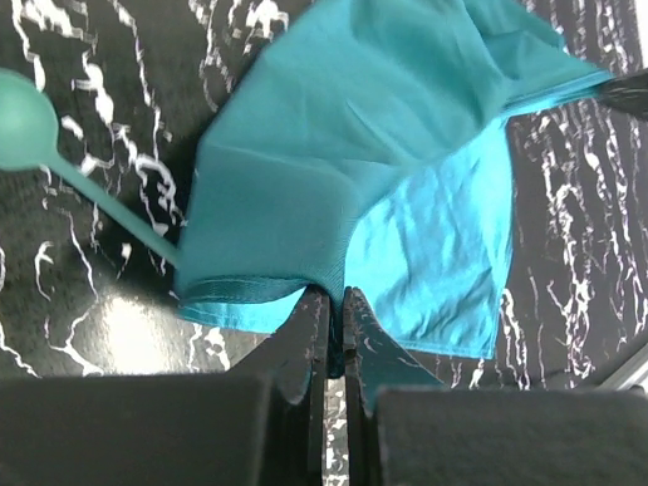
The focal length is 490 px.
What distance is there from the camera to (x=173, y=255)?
0.913ft

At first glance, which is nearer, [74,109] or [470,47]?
[74,109]

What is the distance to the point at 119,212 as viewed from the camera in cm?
26.4

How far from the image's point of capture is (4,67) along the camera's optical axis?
236 mm

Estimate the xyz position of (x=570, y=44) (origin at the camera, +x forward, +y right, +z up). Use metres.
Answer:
(0.527, 0.276, 0.222)

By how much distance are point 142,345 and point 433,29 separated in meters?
0.277

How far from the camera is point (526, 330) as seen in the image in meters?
0.469

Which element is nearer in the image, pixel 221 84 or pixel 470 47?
pixel 221 84

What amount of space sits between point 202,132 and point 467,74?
0.191 m

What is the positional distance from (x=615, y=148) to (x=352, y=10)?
0.428 meters

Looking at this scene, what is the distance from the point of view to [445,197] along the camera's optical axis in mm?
389

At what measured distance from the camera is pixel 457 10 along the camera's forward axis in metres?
0.350

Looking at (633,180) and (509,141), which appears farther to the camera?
(633,180)

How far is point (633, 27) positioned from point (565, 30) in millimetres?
181

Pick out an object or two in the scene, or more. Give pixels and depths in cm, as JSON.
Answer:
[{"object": "napkin", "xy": [371, 141], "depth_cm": 31.1}, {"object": "teal spoon", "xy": [19, 135], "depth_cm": 23.1}]

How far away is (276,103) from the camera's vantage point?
294 millimetres

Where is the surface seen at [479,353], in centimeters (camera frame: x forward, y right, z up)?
(42.1, 13.5, -9.6)

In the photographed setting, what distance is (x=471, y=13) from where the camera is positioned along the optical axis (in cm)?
37.2
